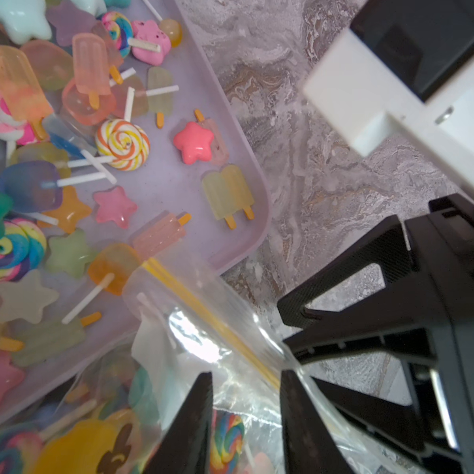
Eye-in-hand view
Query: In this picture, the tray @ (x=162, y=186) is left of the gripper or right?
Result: left
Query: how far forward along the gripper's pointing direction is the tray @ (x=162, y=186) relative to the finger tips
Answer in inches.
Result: 3.5 inches
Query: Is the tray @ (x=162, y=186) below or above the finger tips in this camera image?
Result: above
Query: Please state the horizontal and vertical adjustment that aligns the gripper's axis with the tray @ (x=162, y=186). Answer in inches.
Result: left 2.0 inches, up 1.6 inches
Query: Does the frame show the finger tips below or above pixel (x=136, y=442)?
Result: above
